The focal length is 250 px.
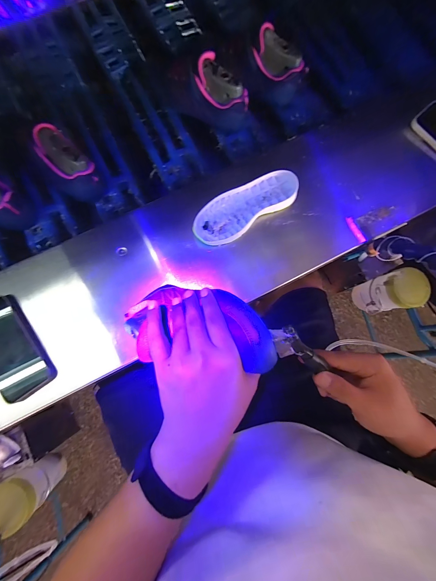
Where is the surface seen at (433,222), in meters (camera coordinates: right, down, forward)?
(0.540, -0.169, 0.634)

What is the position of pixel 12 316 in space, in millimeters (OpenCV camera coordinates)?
(-337, 43, 416)

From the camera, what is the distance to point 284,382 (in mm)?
512

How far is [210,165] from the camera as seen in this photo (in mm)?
516

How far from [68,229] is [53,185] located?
9.6 centimetres

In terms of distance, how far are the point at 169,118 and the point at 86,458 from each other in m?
1.313

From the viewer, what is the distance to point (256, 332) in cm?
24.6

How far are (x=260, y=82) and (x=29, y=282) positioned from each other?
23.11 inches

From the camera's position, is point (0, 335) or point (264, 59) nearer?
point (0, 335)

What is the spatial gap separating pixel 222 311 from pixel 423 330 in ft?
2.704

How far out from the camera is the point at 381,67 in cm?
56.3

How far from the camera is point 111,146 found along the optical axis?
531 millimetres

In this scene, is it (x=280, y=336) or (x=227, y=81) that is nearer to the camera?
(x=280, y=336)

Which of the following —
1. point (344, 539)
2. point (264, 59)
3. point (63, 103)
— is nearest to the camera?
point (344, 539)

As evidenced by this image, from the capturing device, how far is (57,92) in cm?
54.4

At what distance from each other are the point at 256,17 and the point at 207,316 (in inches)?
30.20

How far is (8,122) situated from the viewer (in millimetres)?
459

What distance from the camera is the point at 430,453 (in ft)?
0.925

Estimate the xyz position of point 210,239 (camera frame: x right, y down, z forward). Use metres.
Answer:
(-0.013, -0.088, 0.441)

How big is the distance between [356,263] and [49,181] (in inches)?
25.00

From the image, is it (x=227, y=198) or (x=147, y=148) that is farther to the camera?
(x=147, y=148)

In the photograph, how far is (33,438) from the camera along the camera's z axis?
0.469 m

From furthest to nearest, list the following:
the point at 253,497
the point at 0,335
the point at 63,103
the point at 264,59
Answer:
the point at 63,103 → the point at 264,59 → the point at 0,335 → the point at 253,497
